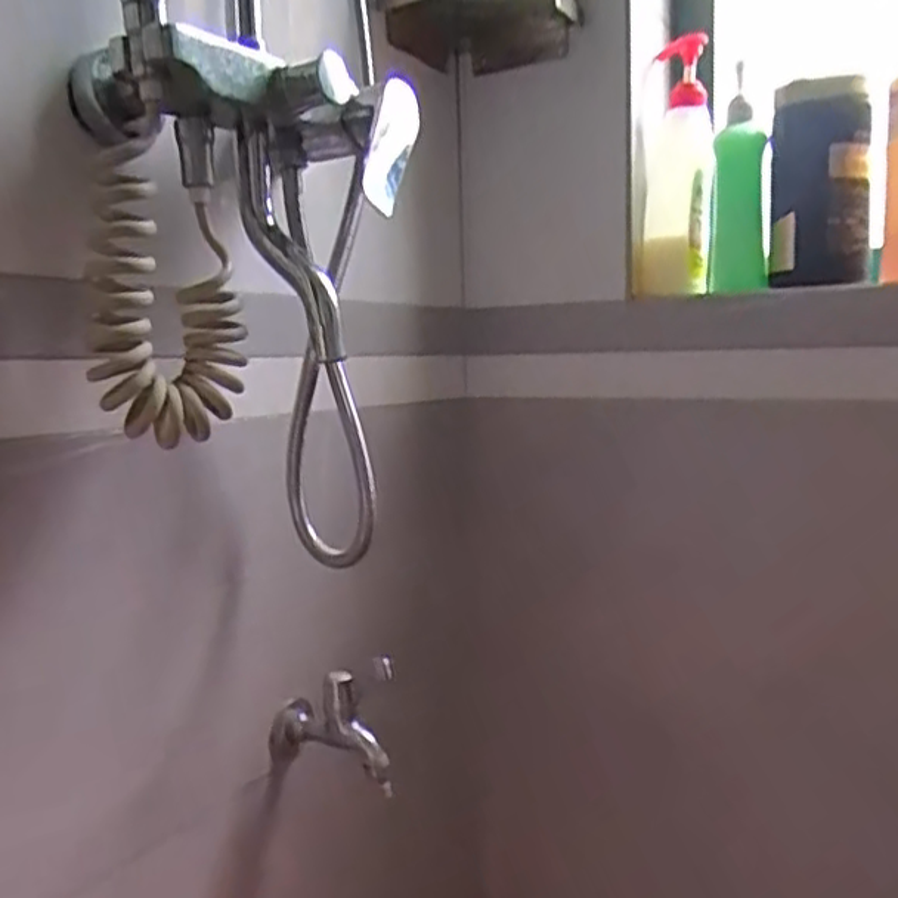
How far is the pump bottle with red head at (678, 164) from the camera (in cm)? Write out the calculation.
Edges: (673, 40), (673, 295)
True size ~ 25.7 cm
Size in pixels = 295 - 40 = 255 px
Focal length ~ 870 px
Depth = focal length * true size / size in pixels = 870 * 25.7 / 255 = 87.7 cm
